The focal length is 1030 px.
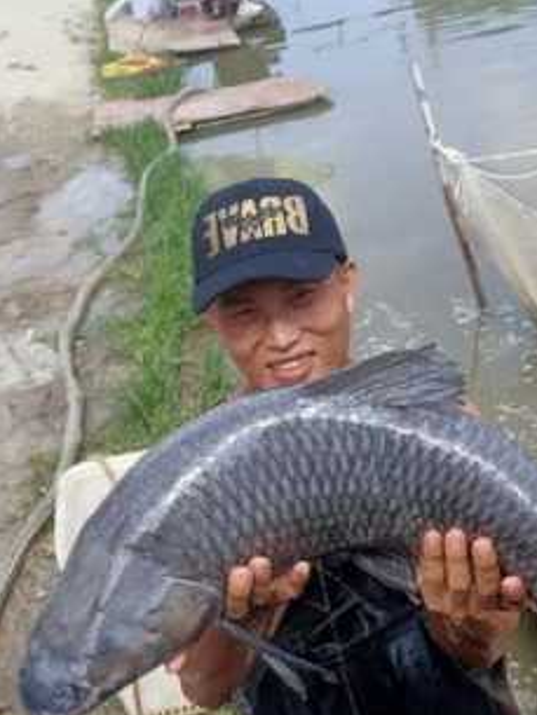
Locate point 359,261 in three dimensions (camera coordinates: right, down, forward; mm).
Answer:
(856, -883, 9666)

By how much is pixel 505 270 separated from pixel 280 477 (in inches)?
223

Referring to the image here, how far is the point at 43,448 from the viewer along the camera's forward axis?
7.15 meters

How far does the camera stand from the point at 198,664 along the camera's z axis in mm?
2518

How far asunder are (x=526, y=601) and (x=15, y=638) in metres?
3.80

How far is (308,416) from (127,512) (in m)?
0.45

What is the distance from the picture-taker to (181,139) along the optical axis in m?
13.5

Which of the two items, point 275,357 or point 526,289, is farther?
point 526,289

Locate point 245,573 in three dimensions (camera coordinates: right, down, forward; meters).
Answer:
(-0.05, 0.46, 2.19)

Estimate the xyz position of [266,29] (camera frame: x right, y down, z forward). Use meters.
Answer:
(0.00, -5.49, 18.18)

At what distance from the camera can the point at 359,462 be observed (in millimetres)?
2233

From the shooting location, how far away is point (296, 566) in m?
2.28

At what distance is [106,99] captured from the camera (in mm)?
15540

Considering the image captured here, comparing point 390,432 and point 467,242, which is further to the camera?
point 467,242

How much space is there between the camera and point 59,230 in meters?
11.2

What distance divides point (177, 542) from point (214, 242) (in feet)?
2.55

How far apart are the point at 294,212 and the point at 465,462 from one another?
0.79 meters

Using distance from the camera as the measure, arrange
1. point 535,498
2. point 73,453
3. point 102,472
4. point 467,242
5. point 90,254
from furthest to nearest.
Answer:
point 90,254 > point 467,242 > point 73,453 > point 102,472 > point 535,498

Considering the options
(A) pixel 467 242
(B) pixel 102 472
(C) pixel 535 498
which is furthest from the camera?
(A) pixel 467 242

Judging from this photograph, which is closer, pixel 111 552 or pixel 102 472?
pixel 111 552

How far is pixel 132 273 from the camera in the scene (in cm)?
970

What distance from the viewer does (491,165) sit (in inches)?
417

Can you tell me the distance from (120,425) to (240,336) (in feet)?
15.0
